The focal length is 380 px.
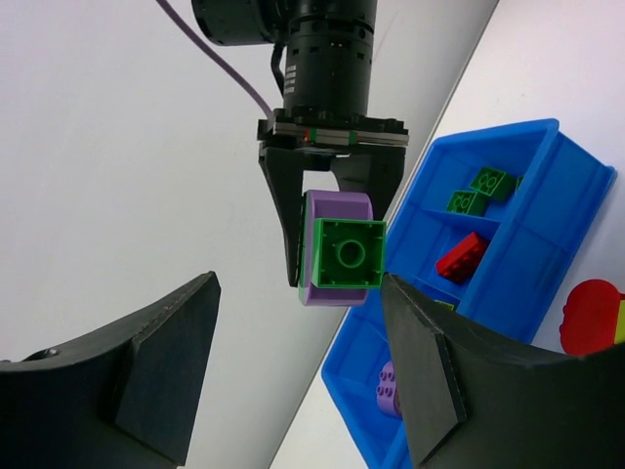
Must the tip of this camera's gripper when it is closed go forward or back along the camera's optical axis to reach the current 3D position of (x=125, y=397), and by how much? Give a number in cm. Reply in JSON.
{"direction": "back", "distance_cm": 7.2}

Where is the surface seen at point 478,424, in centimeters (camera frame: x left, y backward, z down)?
(-2.8, -6.5, 3.2)

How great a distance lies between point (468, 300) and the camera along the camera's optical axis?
1.045ft

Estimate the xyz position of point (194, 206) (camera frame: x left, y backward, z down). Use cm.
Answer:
(21.6, -68.1, -5.0)

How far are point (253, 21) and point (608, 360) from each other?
0.886ft

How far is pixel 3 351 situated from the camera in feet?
2.096

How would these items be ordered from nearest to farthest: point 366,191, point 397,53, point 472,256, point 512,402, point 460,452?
1. point 512,402
2. point 460,452
3. point 366,191
4. point 472,256
5. point 397,53

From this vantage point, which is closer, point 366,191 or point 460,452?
point 460,452

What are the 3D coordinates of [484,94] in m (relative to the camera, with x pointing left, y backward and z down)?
(-0.266, -0.598, -0.221)

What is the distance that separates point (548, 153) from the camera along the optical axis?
12.34 inches

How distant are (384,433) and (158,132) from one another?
0.571m

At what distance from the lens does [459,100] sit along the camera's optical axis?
2.186 ft

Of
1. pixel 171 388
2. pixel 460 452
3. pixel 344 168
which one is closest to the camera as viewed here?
pixel 460 452

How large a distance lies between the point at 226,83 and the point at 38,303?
1.618ft

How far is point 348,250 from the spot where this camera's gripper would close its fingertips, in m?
0.040

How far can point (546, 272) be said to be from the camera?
0.336 m

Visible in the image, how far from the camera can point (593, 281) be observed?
0.284 m

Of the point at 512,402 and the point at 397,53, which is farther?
the point at 397,53

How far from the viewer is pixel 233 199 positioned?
0.695m

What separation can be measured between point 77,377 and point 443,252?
0.492m

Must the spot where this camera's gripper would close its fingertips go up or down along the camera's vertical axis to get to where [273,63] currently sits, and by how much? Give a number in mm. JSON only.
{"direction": "up", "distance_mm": 141}

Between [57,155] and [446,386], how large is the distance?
72.0 centimetres

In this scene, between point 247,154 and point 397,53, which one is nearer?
point 247,154

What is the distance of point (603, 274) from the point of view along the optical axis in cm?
31.1

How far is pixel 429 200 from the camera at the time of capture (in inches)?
19.66

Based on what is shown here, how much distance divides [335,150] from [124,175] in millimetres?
542

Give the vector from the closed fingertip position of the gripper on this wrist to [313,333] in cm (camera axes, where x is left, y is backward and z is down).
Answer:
(-0.2, -61.3, 17.8)
